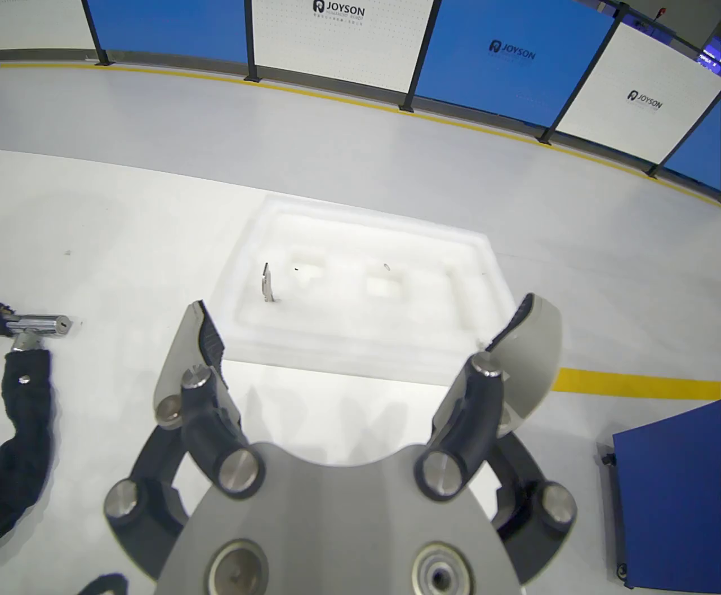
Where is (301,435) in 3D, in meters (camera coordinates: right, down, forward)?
(-0.041, 0.122, 0.219)

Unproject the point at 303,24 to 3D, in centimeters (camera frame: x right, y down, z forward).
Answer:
(-45.3, -251.1, 239.4)

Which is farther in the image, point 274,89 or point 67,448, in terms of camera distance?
point 274,89

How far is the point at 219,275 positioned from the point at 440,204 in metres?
1.79

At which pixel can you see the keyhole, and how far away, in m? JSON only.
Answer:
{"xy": [63, 324], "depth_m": 0.235}

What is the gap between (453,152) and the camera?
2372mm

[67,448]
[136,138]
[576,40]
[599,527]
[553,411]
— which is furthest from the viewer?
[576,40]

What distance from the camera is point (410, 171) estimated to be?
6.745 feet

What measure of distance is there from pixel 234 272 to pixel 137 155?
2.09 m

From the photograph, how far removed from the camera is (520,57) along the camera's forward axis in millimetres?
2256

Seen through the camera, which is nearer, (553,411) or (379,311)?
(379,311)

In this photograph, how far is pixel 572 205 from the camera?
209.7 centimetres

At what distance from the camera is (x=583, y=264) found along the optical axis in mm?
1594

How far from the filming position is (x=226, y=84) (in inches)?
104.91

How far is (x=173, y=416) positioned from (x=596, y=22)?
3719mm

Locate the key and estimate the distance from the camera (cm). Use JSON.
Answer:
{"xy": [266, 280], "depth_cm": 24.7}

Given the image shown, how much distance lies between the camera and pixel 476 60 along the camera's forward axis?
2.33 metres

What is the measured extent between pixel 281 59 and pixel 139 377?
3486 millimetres

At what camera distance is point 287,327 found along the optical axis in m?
0.23
